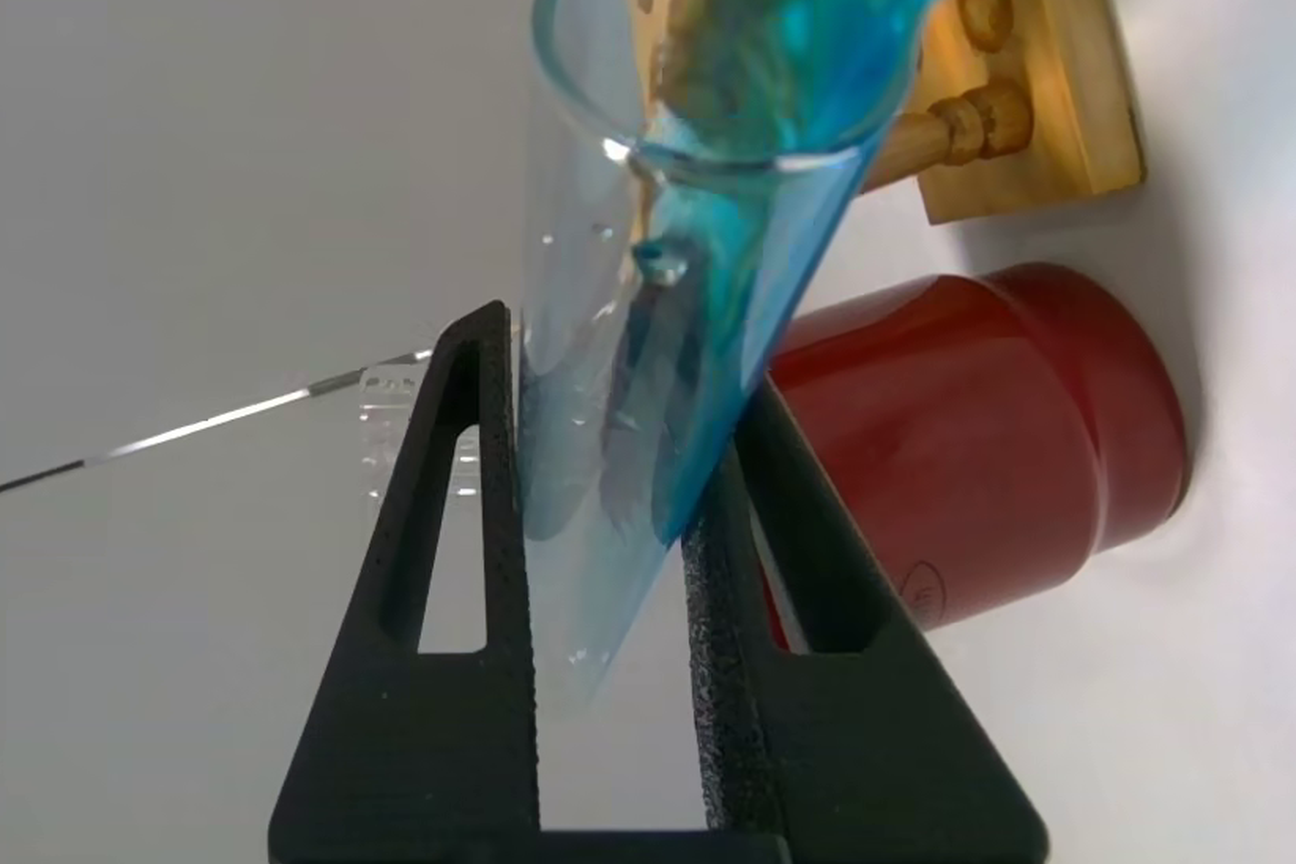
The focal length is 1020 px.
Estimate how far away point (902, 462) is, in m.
0.209
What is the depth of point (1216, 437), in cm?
20.9
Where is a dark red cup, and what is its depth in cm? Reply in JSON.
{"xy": [976, 388], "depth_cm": 21.3}
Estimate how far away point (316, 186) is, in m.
0.402
